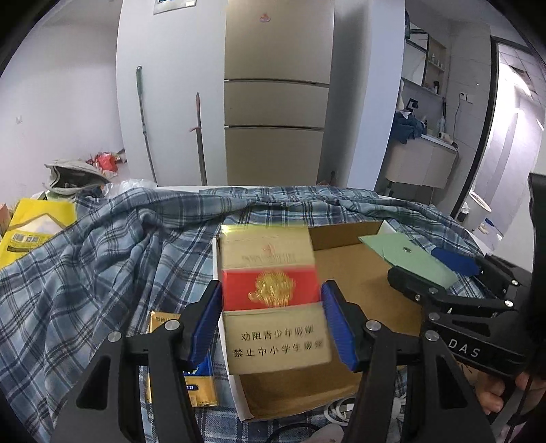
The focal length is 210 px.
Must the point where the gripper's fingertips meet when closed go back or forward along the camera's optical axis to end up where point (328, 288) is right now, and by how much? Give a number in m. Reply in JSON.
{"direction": "back", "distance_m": 0.025}

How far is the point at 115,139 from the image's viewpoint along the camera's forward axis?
224.6cm

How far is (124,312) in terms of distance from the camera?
16.5 centimetres

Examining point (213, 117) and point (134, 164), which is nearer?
point (213, 117)

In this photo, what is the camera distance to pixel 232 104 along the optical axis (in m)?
0.89

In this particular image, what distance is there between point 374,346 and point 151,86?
1774 millimetres

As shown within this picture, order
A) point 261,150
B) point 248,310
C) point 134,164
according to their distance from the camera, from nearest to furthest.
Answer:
1. point 248,310
2. point 261,150
3. point 134,164

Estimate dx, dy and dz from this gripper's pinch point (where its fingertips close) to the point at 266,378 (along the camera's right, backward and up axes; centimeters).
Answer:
(-0.5, -1.3, -8.9)

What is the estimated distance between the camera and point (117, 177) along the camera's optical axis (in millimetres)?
2091

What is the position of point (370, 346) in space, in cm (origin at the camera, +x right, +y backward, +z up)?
(3.8, -6.5, -4.5)

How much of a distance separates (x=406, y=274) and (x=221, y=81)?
5.136ft

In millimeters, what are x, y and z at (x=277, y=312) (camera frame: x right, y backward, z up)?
(2, -104, -43)

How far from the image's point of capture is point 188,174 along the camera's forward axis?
160.0 cm

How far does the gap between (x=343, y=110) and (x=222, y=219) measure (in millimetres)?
1357

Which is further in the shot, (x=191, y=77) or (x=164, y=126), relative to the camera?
(x=164, y=126)

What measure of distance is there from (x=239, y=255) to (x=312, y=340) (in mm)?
62

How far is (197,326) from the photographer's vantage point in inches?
2.95

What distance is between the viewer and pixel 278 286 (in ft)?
0.36

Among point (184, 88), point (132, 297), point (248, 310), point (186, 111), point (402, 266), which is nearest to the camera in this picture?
point (248, 310)

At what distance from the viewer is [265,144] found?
1.05 metres

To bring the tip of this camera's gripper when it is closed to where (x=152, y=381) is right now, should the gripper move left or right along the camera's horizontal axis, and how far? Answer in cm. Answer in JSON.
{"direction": "left", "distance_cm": 3.7}

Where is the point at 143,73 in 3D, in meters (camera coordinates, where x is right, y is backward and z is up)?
(-0.955, -0.995, 1.164)

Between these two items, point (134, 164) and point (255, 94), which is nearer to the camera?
point (255, 94)

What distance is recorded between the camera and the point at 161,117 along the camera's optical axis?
4.128 ft

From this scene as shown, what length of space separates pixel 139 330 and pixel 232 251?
154 mm

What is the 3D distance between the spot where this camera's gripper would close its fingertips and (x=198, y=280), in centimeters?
13.8

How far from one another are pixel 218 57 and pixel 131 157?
1.07 metres
